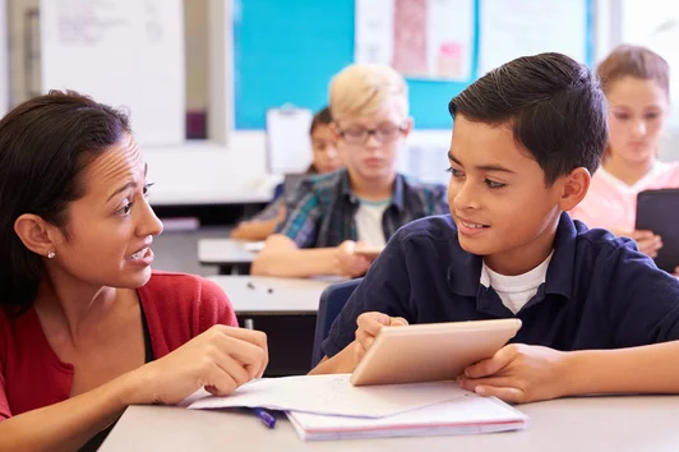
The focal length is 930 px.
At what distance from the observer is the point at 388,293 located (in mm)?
1539

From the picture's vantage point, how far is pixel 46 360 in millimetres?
1466

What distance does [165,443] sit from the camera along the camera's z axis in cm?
103

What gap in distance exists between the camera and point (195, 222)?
5.19 meters

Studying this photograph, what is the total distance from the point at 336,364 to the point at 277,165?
3.75 metres

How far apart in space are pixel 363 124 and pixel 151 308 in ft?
4.74

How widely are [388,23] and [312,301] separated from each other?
3773mm

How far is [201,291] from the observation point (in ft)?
5.25

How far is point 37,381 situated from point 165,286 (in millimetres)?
263

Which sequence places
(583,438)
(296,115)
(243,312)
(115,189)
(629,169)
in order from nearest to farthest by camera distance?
(583,438)
(115,189)
(243,312)
(629,169)
(296,115)

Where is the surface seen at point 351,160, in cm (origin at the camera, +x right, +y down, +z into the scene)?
(4, -20, 290)

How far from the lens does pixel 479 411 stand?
112 centimetres

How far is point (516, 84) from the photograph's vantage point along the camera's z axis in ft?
4.71

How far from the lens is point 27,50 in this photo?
5264 millimetres

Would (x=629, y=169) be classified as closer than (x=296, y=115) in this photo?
Yes

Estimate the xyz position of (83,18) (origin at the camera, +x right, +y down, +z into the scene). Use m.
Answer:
(-1.44, -1.17, 5.23)

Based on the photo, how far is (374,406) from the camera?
3.70 feet

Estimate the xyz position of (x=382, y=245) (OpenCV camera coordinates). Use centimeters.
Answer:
(13, 6, 286)

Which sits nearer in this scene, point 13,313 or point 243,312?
point 13,313

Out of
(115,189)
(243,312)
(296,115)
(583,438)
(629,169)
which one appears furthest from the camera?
(296,115)

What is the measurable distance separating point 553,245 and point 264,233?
234 centimetres

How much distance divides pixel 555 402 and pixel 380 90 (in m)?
1.81

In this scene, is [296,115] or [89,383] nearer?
[89,383]
